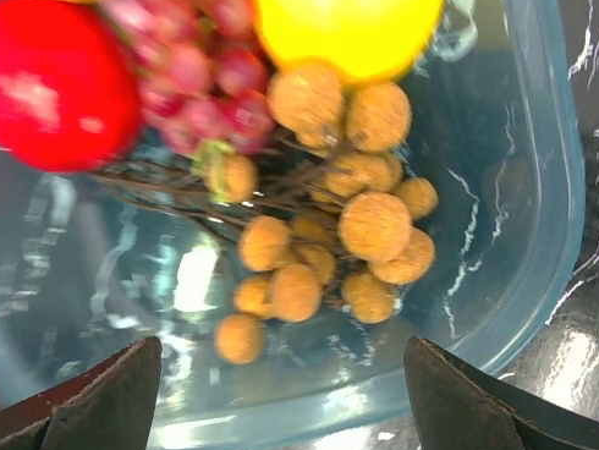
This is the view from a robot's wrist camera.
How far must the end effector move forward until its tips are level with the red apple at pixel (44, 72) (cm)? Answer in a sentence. For the fingertips to be even with the red apple at pixel (44, 72), the arm must advance 10.6 cm.
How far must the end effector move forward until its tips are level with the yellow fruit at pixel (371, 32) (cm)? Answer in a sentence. For the fingertips to be even with the yellow fruit at pixel (371, 32), the arm must advance 9.7 cm.
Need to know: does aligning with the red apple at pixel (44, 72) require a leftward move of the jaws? yep
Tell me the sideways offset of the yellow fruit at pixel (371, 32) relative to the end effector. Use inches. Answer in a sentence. The horizontal offset in the image from the tool tip to the yellow fruit at pixel (371, 32) is 1.3 in to the right.
